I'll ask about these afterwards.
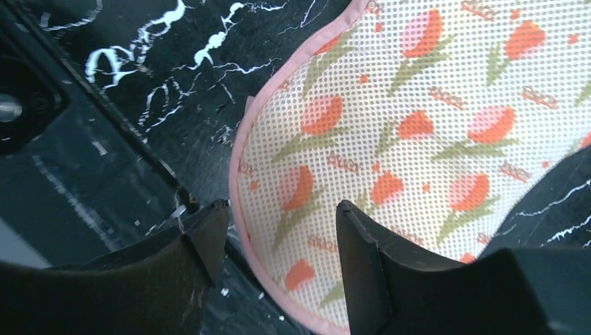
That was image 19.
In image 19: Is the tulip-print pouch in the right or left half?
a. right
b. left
a. right

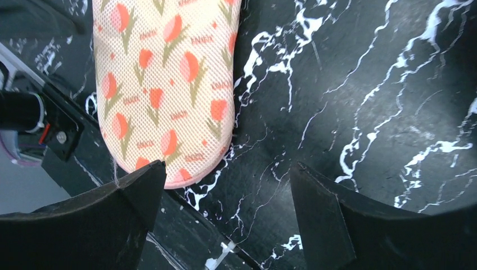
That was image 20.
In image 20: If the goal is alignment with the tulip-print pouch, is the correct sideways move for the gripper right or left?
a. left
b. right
a. left

